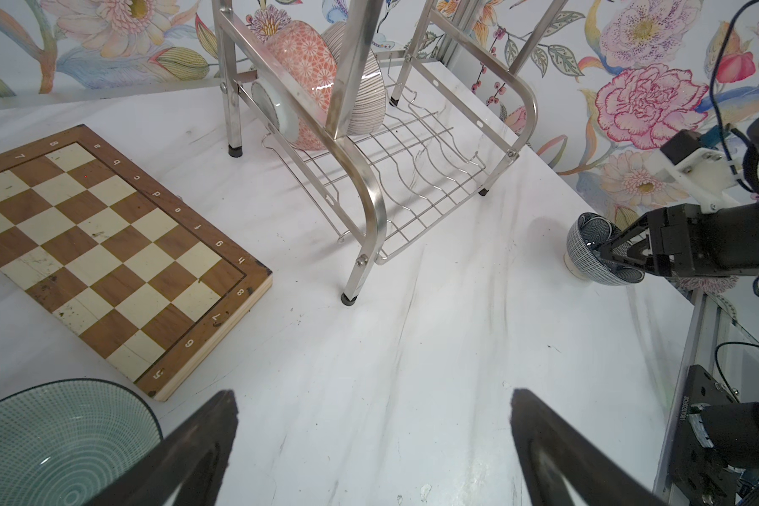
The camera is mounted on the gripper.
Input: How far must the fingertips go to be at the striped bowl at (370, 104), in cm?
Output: 29.3 centimeters
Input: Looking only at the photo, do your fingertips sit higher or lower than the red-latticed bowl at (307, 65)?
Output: lower
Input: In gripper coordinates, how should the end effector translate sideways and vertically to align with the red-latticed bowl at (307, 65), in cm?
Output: left by 5.6 centimeters, up by 10.8 centimeters
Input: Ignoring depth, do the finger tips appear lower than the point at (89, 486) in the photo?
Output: no
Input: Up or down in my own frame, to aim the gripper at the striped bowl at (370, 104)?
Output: up
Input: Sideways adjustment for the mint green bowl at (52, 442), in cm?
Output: left by 19.7 centimeters
